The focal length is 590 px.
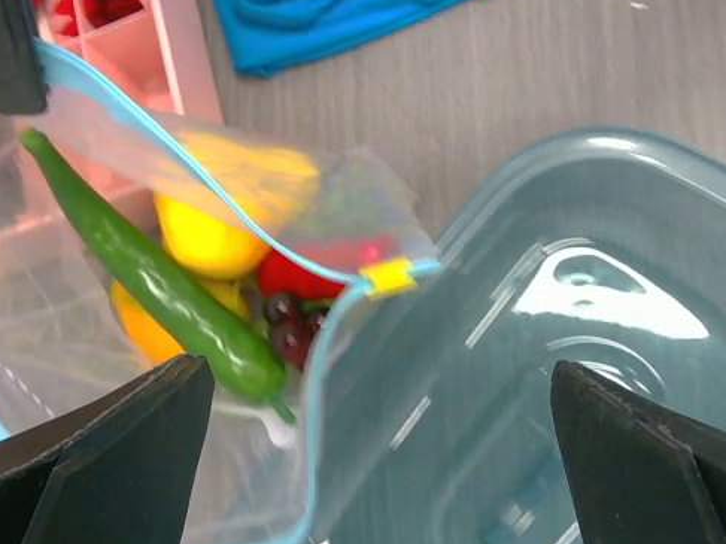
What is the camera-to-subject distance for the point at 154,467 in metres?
0.113

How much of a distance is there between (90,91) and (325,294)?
0.166 m

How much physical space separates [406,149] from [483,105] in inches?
2.28

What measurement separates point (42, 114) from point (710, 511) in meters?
0.189

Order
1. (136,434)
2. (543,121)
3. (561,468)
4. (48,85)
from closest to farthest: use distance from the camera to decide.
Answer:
(136,434), (48,85), (561,468), (543,121)

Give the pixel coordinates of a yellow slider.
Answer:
(389, 276)

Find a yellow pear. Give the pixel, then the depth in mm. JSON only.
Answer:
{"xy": [209, 239], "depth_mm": 288}

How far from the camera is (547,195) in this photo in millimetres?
314

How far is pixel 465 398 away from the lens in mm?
357

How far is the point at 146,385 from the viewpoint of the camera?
0.397ft

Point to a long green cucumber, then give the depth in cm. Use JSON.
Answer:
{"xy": [161, 286], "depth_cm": 28.8}

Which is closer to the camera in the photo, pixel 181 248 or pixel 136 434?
pixel 136 434

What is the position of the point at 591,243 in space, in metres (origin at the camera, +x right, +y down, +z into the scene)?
(0.139, -0.017, 0.351)

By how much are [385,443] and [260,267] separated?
0.453 ft

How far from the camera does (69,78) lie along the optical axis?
16.9 centimetres

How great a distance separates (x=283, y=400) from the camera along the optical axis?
0.982 feet

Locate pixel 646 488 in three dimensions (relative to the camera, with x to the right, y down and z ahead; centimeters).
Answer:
(4.6, 3.5, 9.2)

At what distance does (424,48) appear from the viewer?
399 millimetres

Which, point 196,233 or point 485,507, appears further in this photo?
point 485,507

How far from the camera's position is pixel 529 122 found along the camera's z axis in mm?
374
